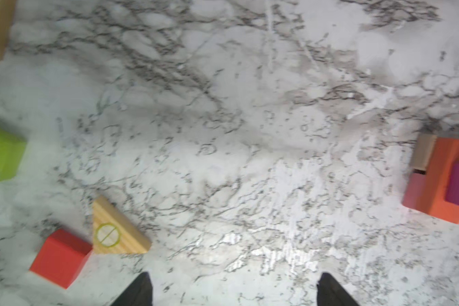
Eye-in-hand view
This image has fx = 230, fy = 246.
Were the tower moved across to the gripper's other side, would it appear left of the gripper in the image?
yes
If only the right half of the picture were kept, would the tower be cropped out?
no
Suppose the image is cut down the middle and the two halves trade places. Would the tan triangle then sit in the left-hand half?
no
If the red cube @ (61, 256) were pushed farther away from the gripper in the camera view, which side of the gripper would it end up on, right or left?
left
